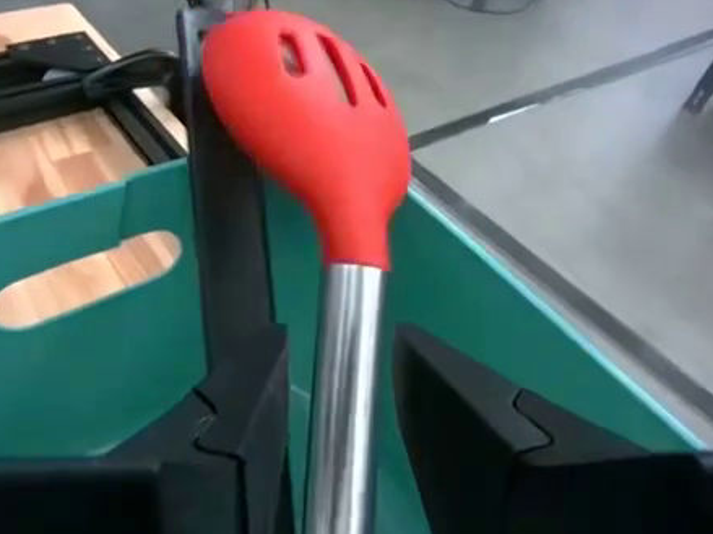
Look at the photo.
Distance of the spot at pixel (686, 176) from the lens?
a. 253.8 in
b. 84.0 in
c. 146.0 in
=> b
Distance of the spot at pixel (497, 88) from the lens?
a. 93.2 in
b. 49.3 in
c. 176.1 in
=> a
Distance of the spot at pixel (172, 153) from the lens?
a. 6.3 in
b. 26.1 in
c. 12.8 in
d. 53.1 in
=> c
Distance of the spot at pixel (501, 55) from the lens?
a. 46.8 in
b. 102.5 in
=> b
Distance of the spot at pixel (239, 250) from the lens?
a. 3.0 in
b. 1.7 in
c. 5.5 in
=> c
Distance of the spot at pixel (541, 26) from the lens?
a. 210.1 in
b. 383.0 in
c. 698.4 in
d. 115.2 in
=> d
